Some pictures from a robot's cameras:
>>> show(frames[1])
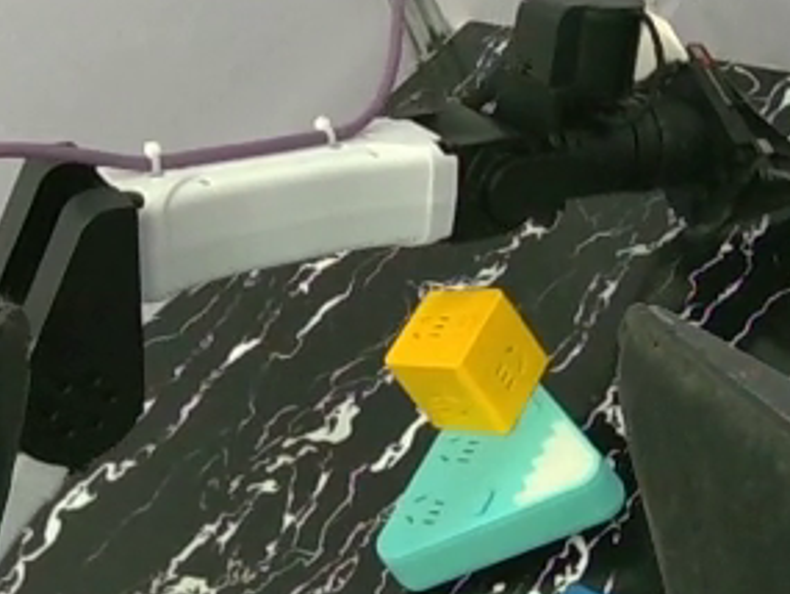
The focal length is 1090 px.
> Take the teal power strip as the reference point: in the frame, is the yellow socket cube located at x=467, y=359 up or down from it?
up
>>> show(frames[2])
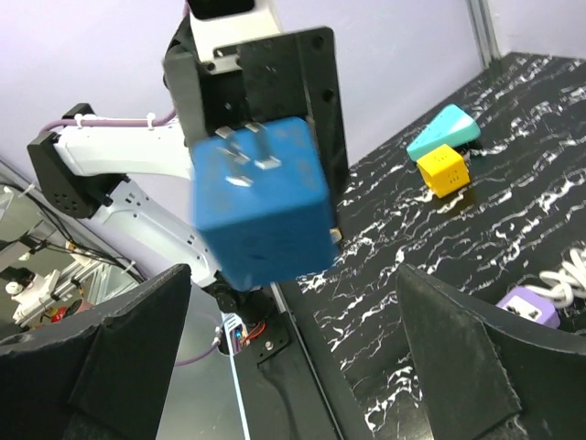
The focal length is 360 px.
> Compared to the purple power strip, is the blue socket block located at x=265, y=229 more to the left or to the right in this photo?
left
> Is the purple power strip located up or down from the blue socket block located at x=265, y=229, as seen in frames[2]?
down
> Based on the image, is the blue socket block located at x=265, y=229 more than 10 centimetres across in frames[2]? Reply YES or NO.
NO
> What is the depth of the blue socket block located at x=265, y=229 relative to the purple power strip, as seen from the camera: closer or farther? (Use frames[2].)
closer
